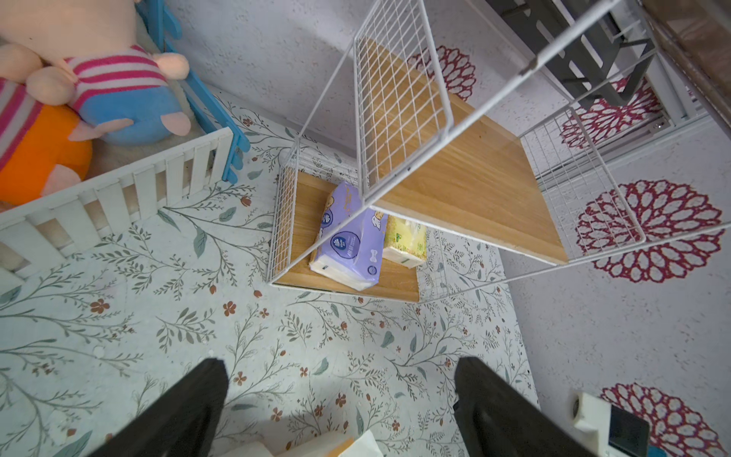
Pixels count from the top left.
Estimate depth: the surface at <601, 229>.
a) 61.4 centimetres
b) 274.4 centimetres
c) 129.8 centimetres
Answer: a
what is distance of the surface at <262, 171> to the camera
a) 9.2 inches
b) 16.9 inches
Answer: b
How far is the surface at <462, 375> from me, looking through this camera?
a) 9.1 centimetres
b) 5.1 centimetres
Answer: a
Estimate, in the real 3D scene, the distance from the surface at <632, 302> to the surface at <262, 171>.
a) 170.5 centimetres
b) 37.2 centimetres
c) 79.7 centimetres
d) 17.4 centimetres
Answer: c
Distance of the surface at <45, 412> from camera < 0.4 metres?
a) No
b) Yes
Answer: b
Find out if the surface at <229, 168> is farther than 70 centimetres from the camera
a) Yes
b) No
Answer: b
